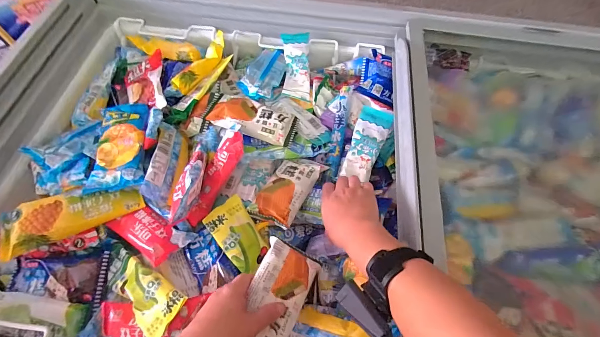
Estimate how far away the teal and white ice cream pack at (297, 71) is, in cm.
65.0
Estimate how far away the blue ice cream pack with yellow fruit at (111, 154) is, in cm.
53.4
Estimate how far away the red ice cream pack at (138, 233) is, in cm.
47.9
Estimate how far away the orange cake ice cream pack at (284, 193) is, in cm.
51.1
